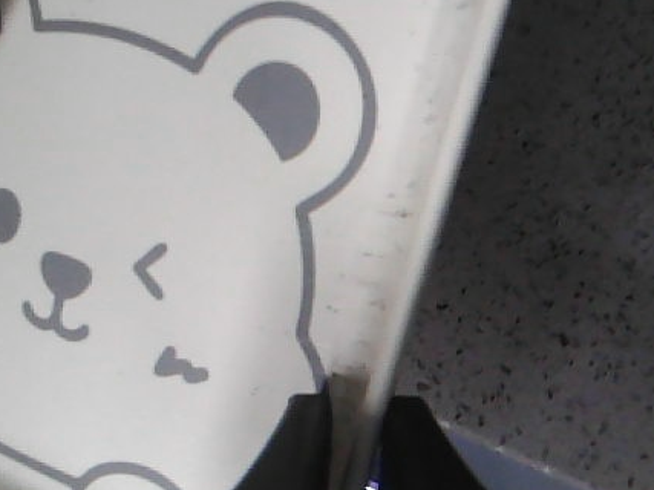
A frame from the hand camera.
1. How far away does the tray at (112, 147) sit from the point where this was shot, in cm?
14.6 cm.
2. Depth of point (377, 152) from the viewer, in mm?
129 mm.
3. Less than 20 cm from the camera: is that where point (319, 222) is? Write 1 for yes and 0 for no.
1
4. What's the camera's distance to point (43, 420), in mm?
150 mm.
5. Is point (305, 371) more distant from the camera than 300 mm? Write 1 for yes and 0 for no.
0
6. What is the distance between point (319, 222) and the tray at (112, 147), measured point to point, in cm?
4.4 cm.
